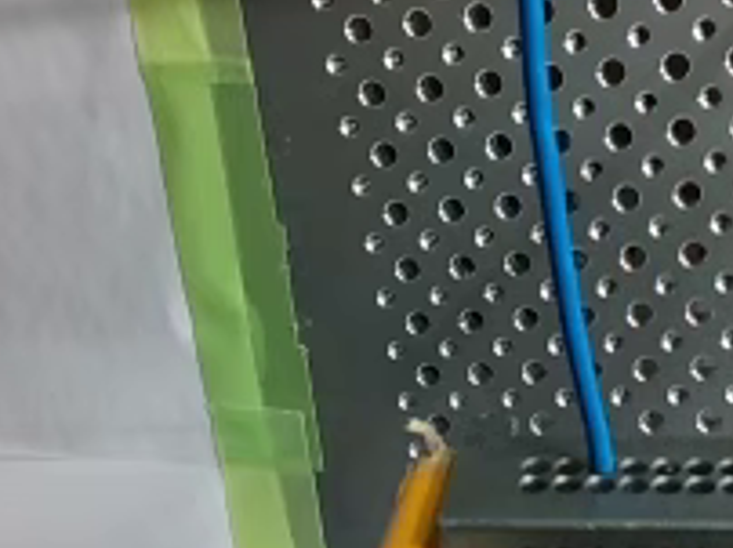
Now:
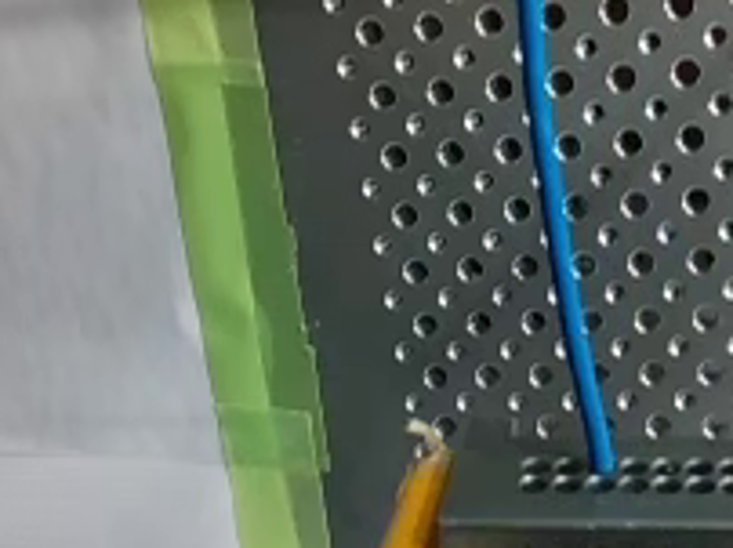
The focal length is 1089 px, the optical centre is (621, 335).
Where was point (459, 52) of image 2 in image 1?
[447, 48]
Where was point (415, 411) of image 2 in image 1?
[409, 410]
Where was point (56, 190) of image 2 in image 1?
[46, 192]
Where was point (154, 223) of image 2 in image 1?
[144, 223]
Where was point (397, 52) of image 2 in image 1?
[386, 49]
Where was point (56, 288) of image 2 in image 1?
[47, 290]
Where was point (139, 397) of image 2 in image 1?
[132, 399]
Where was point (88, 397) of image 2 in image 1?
[81, 399]
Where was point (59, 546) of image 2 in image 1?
out of view
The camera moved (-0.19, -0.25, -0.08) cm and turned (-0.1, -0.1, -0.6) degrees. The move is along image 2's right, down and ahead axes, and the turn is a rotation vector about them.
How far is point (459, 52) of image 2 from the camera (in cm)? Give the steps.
Match in image 1: (447, 48)
Lens distortion: small
Without the rotation = (447, 48) rotated by (0.1, 0.1, 0.6) degrees = (452, 44)
Parallax in y = 44 - 52 = -8 px, too small to triangulate
Estimated depth: about 34.8 cm
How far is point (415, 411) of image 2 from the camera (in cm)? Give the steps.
Match in image 1: (409, 410)
Lens distortion: small
Without the rotation = (409, 410) rotated by (0.1, 0.1, 0.6) degrees = (410, 406)
Parallax in x = 410 - 415 = -5 px, too small to triangulate
Estimated depth: about 39.9 cm
